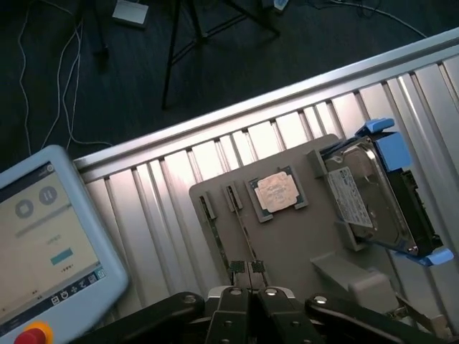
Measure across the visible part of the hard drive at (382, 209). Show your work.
Real size ≈ 10.2 cm
Edges: (352, 140), (401, 251)
Size in the image = sqrt((401 - 352)^2 + (251 - 140)^2) = 121 px
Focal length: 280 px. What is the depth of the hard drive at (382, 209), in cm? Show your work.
Depth = focal length * real size / size in the image = 280 * 10.2 / 121 = 23.6 cm
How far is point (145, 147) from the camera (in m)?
0.39
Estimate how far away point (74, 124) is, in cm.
127.2
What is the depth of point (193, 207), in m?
0.37
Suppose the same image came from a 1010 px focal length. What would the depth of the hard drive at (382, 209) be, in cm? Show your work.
Depth = focal length * real size / size in the image = 1010 * 10.2 / 121 = 85.1 cm
